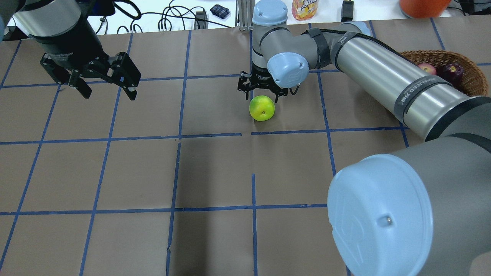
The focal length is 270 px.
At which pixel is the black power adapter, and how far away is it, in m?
(347, 5), 1.177 m
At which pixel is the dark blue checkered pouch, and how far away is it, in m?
(220, 12), 1.207 m
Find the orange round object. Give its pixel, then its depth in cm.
(418, 9), 109.7 cm
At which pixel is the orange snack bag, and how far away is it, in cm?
(302, 10), 114.2 cm
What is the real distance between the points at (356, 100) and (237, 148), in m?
0.436
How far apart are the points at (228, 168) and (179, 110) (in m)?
0.277
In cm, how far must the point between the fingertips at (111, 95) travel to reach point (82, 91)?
4.8
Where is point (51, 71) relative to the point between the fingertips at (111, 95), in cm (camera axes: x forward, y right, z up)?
-6.9, -6.5, 2.9
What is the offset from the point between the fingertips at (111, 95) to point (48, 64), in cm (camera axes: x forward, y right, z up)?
-8.3, -6.0, 3.7
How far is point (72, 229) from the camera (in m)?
0.785
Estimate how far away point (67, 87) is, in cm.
100.2
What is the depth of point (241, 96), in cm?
94.6
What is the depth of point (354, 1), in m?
1.204
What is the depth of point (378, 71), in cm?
43.3
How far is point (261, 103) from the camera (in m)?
0.837
